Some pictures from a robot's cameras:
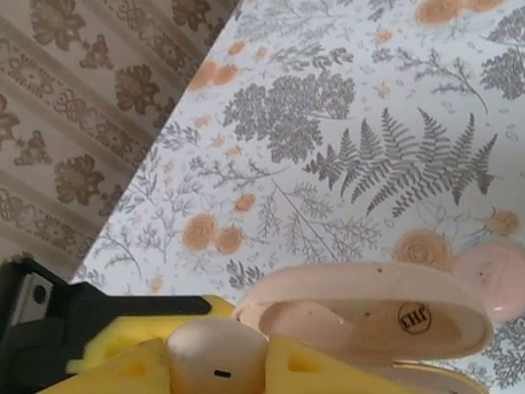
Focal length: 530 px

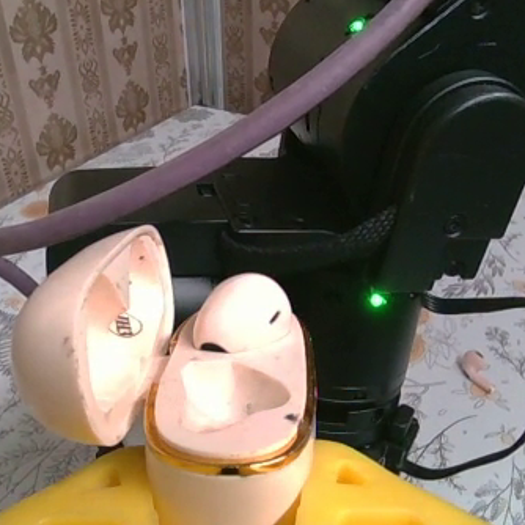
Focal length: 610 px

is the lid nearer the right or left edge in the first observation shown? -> right
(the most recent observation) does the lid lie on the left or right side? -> left
